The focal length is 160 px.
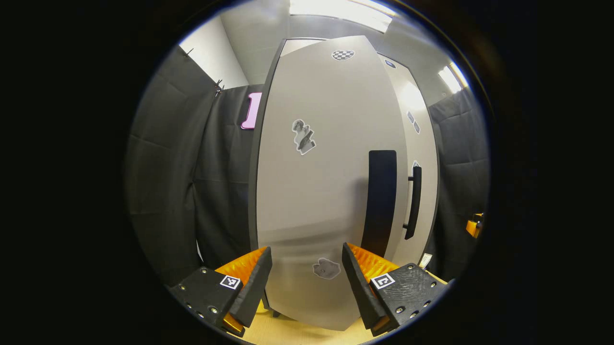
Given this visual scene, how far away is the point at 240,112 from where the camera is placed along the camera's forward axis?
39.47 inches

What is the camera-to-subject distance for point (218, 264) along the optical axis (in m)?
0.924

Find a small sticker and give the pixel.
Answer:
[326,268]
